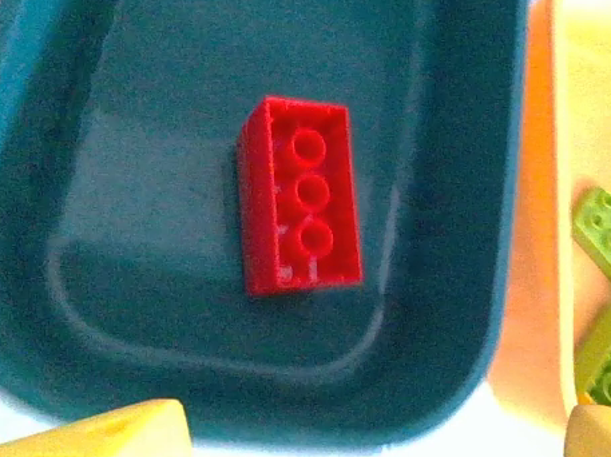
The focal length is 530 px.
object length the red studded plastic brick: 6.5 centimeters.
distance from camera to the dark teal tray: 20.9 centimeters.
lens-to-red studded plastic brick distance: 18.0 centimeters.
